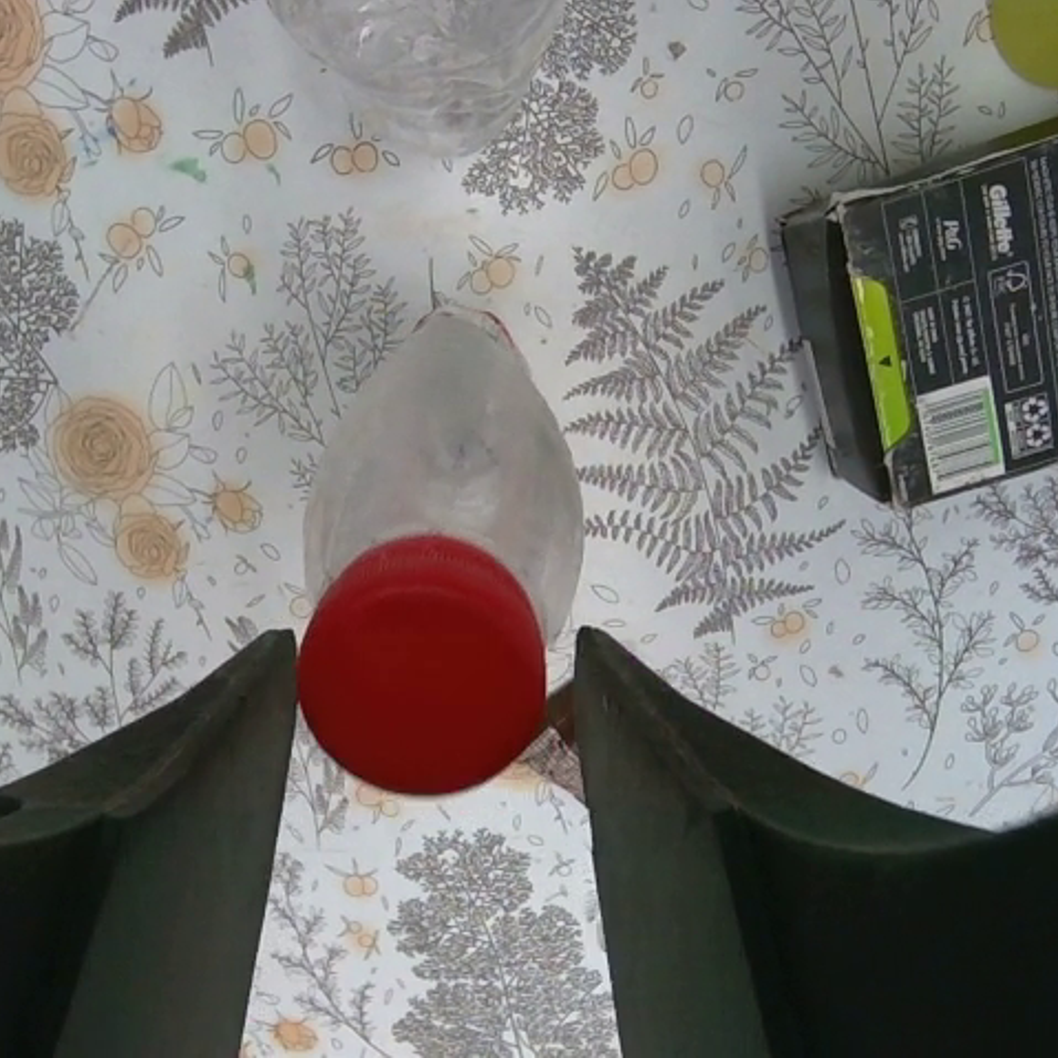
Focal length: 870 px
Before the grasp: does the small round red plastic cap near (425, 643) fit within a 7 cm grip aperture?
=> Yes
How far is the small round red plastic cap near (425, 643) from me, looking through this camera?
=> 11.9 cm
